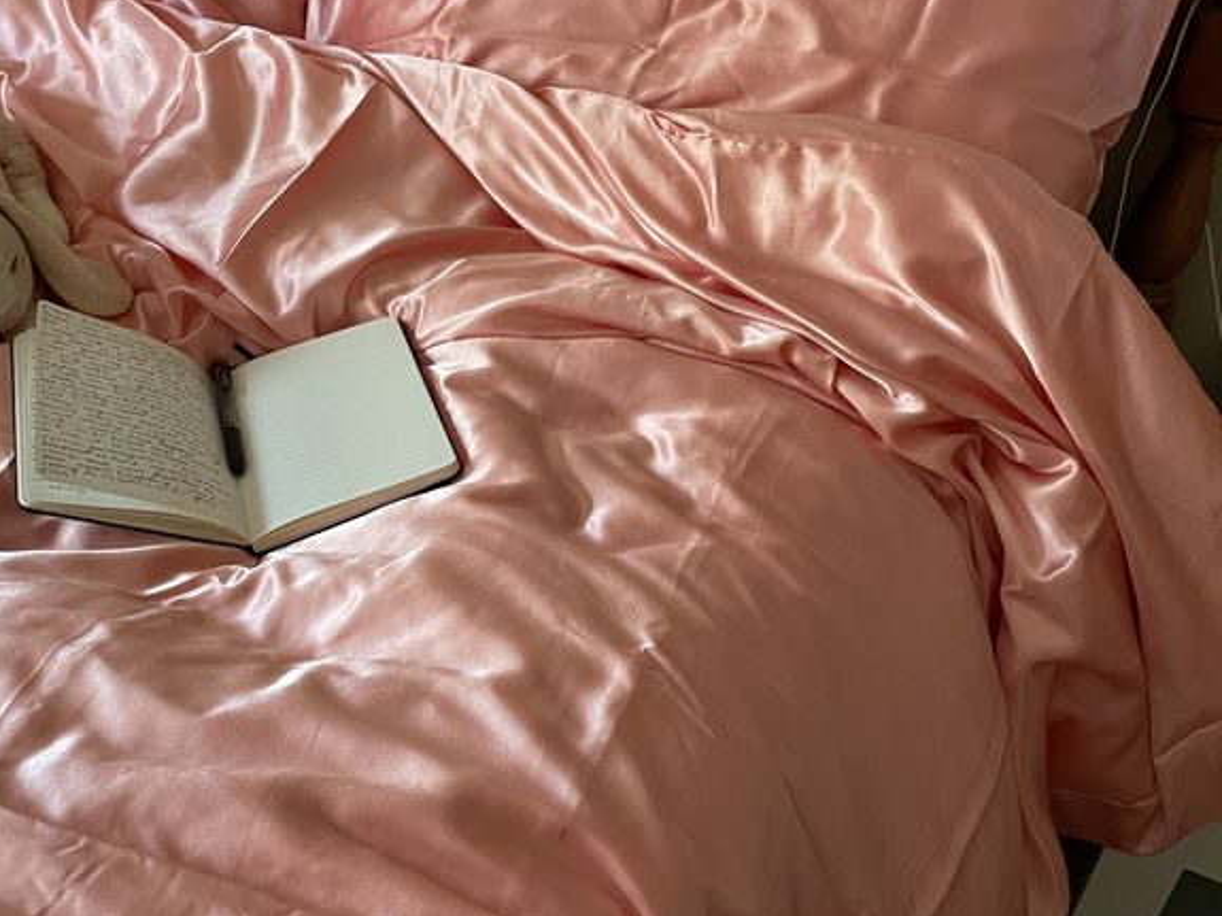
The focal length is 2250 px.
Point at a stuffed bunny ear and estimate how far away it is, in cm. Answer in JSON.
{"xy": [62, 260], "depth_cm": 147.2}
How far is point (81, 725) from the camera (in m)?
1.16
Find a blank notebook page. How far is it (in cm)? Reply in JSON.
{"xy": [336, 423], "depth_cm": 138.9}
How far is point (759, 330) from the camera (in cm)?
138.9
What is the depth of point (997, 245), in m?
1.34
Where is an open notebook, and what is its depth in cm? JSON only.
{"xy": [173, 432], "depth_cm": 138.6}
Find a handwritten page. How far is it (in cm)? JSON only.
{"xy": [126, 421], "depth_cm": 137.3}
